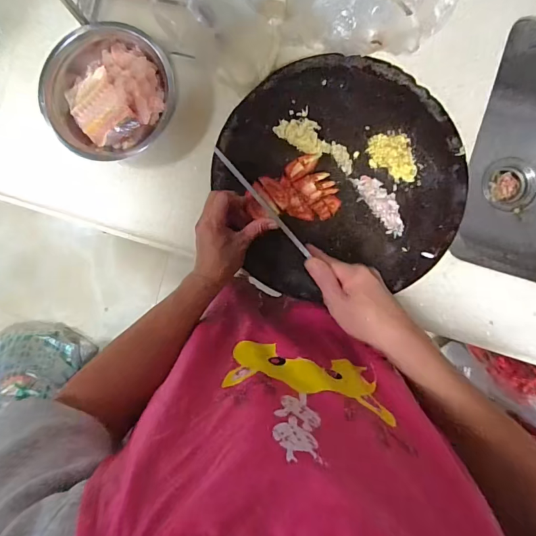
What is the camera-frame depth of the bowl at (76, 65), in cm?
59.7
